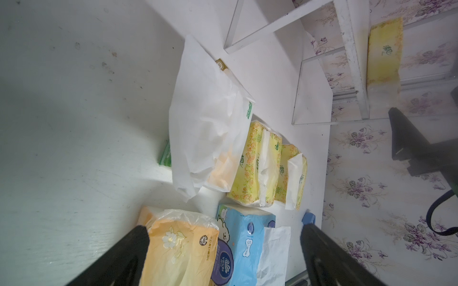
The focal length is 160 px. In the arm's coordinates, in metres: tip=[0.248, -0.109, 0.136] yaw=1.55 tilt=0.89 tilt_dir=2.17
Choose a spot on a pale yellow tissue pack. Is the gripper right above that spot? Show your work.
Pale yellow tissue pack: pixel (252, 192)
Going straight down, the gripper lands at: (147, 188)
Gap right in the picture: about 0.131 m
Gap up in the picture: about -0.022 m
Picture right, in the arm's axes = (cos(yaw), sin(yaw)) = (cos(1.55), sin(1.55)) = (0.021, 1.000)
Picture up, in the arm's axes = (-sin(yaw), cos(yaw)) = (-1.000, 0.021)
Move = gap right * picture right + gap up * picture up = 0.131 * (0.021, 1.000) + (-0.022) * (-1.000, 0.021) = (0.025, 0.131) m
Goal = tip + move = (0.248, -0.109) + (0.025, 0.131) = (0.273, 0.022) m
Distance to move = sqrt(0.025^2 + 0.131^2) = 0.133 m
Lined up (within 0.02 m)? 0.133 >= 0.02, so no
